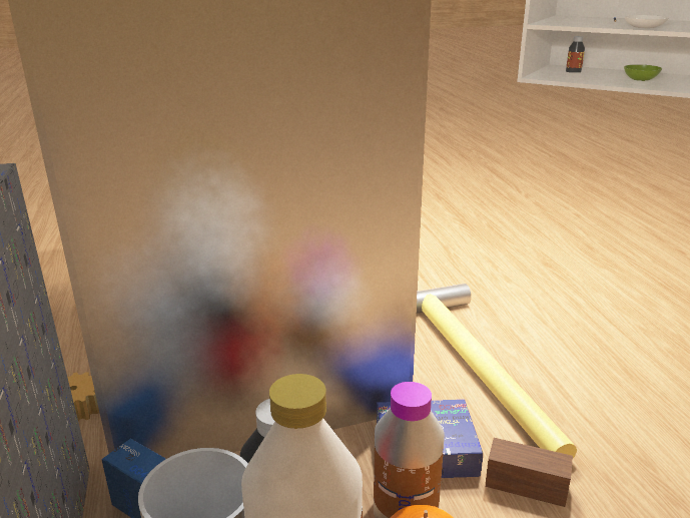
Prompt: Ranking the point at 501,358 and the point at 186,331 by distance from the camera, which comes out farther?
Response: point at 501,358

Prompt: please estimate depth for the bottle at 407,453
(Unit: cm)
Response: 47.3

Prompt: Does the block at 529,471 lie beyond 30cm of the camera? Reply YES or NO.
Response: YES

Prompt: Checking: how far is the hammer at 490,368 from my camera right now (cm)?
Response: 67.0

